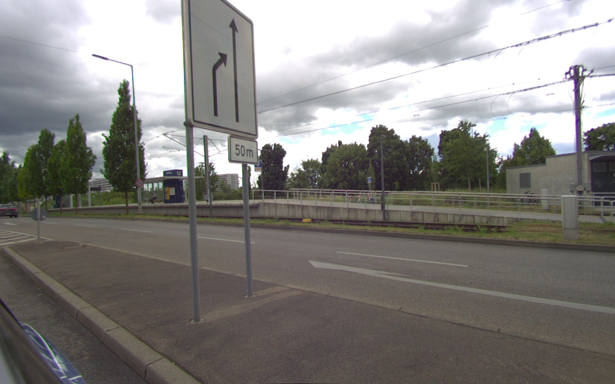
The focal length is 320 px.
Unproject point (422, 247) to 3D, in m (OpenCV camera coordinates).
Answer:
(3.20, 1.47, 8.58)

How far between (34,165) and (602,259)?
49.6 metres

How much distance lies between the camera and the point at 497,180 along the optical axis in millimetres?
35691

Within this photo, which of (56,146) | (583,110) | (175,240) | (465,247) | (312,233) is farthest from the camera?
(56,146)

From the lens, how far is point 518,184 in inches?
1155

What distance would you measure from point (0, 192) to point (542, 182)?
7893 centimetres

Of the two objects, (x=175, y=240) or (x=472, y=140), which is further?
(x=472, y=140)

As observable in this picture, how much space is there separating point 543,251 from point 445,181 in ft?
111

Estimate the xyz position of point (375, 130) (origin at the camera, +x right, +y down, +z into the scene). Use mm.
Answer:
(10773, -8721, 47068)

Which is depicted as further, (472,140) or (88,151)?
(88,151)

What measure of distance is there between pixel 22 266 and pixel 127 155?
68.0 feet

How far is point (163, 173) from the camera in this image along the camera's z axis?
35.7m

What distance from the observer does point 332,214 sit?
2025 centimetres

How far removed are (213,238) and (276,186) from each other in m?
46.4

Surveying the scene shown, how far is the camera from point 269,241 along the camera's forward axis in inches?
406

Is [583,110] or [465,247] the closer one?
[465,247]

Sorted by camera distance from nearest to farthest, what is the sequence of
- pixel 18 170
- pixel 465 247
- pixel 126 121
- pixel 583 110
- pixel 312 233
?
pixel 465 247, pixel 312 233, pixel 583 110, pixel 126 121, pixel 18 170

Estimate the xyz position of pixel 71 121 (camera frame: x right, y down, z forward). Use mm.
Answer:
(-23517, -6855, 32470)

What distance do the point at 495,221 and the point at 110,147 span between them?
1053 inches

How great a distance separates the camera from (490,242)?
893 cm

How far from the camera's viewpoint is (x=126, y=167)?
24.9 meters

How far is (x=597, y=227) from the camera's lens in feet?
38.9

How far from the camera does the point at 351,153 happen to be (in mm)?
43860
